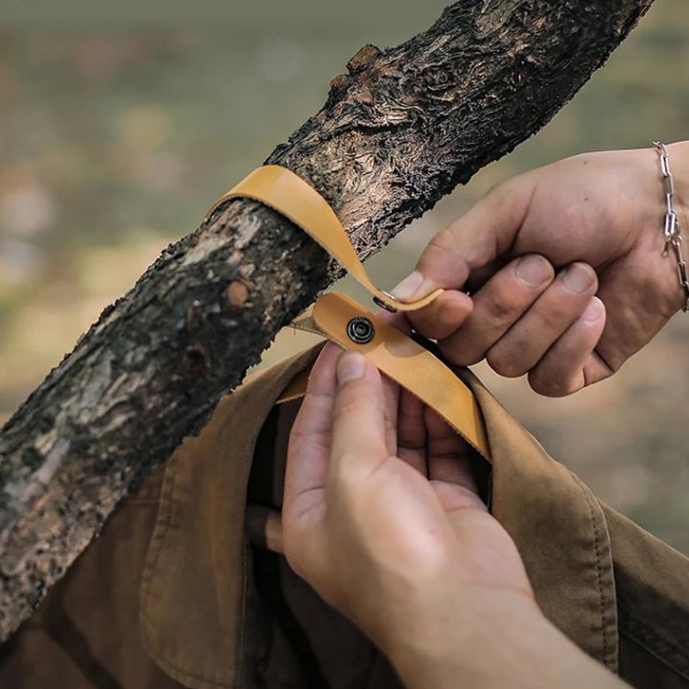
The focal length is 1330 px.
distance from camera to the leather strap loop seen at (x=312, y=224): 52.0 cm
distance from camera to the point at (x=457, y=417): 55.9 cm
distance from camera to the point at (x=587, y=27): 55.8 cm
